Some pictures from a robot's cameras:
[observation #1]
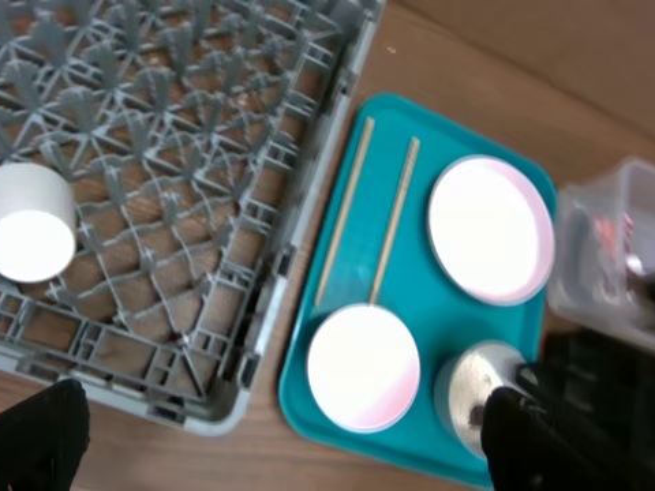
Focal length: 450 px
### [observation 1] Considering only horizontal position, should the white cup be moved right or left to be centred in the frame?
right

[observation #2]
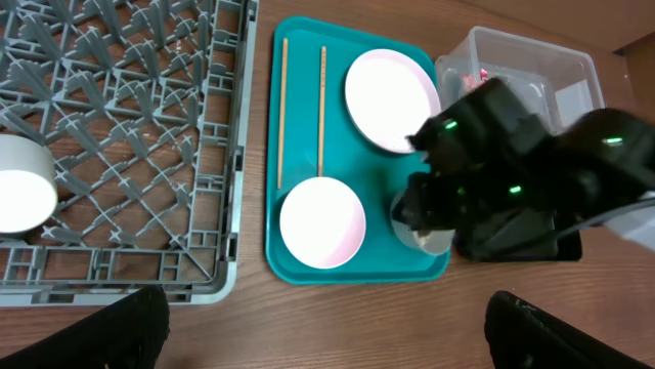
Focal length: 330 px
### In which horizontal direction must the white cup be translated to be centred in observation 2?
right

